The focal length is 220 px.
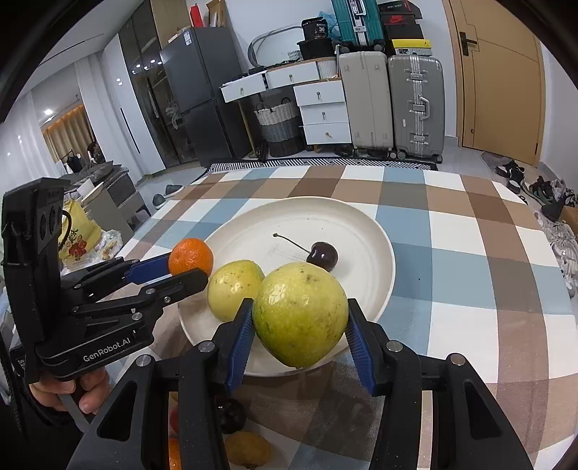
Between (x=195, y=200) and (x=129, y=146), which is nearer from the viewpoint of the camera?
(x=195, y=200)

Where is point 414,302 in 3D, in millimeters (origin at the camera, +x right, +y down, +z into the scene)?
(94, 43, 161)

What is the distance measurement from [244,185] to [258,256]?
207 millimetres

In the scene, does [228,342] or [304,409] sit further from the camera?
[304,409]

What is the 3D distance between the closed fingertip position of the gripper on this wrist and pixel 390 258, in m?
0.085

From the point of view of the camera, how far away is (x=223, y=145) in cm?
181.6

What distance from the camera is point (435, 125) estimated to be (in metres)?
1.028

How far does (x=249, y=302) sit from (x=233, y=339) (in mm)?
33

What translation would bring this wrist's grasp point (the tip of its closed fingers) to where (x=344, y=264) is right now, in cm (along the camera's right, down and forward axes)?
(4.0, -2.4, 7.1)

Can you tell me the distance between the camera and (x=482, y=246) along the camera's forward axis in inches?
7.01

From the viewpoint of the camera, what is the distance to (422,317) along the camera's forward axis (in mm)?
150

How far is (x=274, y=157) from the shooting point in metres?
1.758

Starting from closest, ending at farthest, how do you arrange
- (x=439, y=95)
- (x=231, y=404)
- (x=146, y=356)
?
(x=146, y=356) < (x=231, y=404) < (x=439, y=95)

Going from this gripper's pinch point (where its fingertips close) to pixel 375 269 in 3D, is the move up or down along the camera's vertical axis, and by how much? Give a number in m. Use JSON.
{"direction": "up", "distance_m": 0.020}

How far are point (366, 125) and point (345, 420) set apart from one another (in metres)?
1.556

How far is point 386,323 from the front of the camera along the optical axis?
0.510 ft

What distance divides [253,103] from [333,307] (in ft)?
7.247

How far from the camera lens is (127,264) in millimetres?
156

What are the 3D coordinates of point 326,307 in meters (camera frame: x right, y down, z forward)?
(0.012, 0.024, 0.093)

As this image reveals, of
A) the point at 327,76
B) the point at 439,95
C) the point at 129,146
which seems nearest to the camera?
the point at 439,95

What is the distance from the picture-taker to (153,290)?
122 millimetres

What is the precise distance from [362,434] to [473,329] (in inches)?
4.52

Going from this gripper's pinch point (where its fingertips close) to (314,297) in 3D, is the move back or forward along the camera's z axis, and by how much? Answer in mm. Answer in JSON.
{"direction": "back", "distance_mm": 36}

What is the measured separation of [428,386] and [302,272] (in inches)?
2.94

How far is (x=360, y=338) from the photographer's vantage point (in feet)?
0.277

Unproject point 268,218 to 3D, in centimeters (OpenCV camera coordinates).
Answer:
(-3.7, -3.9, 26.2)
